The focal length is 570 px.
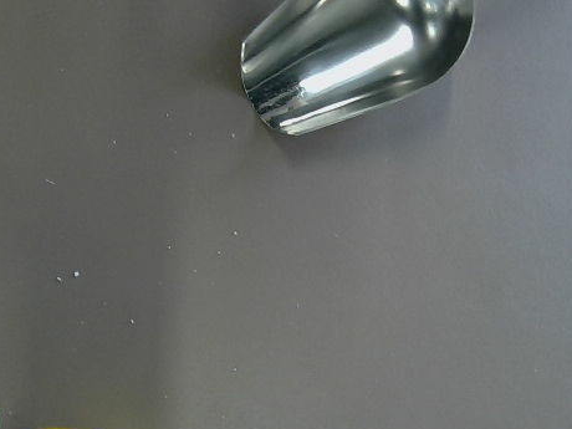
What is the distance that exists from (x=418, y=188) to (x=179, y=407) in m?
0.210

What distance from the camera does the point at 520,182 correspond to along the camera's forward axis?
384mm

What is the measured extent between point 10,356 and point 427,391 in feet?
0.876

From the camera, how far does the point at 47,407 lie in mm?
368

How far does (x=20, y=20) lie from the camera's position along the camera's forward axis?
14.65 inches

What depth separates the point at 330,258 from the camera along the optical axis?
1.238ft

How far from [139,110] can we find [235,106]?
2.42 inches

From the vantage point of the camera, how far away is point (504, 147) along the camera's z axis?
38.4 cm

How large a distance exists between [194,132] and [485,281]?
21.7cm

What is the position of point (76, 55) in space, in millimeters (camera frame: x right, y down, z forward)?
(-134, -102, 373)

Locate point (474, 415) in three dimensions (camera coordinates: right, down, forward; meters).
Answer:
(0.125, 0.134, 0.379)

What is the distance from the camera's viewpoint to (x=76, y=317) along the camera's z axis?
0.370 meters

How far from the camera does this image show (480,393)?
0.380m

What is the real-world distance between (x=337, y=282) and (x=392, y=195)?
0.224 ft

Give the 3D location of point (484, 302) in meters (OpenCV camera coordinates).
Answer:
(0.133, 0.059, 0.381)

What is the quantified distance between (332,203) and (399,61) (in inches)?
3.92

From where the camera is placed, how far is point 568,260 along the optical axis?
384mm

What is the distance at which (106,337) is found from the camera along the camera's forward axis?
1.214 ft
